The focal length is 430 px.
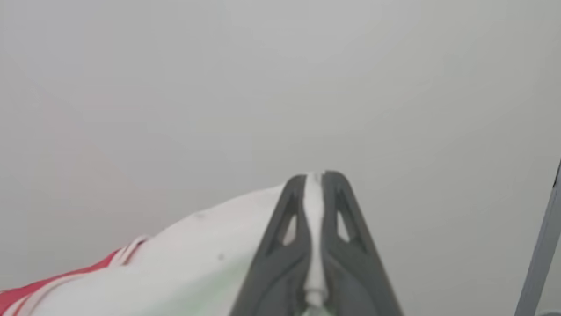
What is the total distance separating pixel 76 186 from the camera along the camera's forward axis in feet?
1.177

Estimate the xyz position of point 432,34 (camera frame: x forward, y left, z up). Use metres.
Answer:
(0.336, -0.121, 0.099)

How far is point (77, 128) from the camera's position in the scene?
334 mm

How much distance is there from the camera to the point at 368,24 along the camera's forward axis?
1.100 feet

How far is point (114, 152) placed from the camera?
34.3 centimetres

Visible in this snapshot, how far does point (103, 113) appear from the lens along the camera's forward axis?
12.89 inches

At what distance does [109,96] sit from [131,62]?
0.032 m

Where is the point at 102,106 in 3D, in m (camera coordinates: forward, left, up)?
(0.324, 0.131, 0.038)

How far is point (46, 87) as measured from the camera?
31.9 centimetres

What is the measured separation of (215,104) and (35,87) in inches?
5.11

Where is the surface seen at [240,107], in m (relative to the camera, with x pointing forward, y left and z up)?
(0.324, 0.030, 0.038)

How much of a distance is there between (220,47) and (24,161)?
179mm

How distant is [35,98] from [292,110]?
0.614 ft

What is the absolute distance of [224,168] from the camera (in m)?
0.348

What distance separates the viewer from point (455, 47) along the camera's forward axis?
337 millimetres

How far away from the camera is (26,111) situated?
0.329 meters
